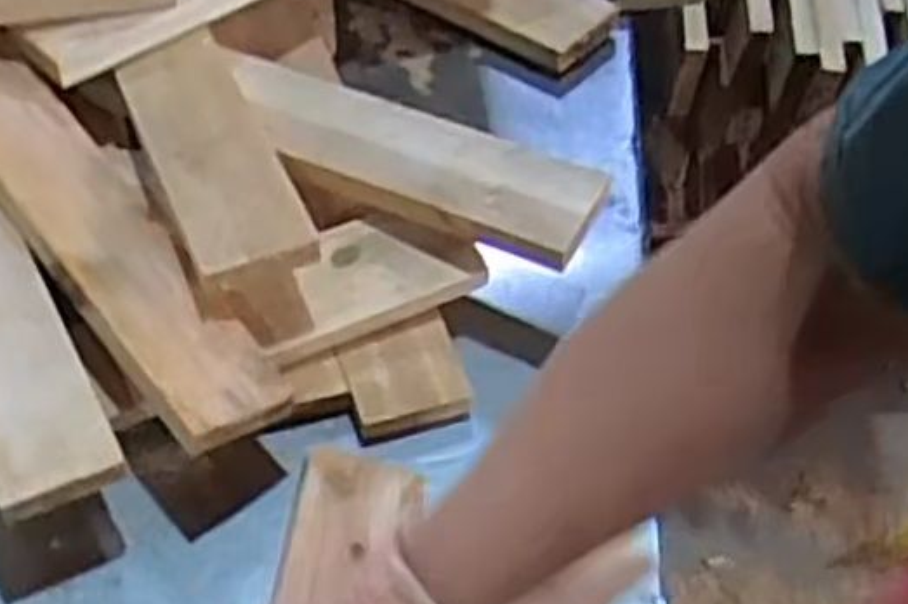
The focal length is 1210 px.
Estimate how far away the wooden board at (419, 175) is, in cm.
76.7
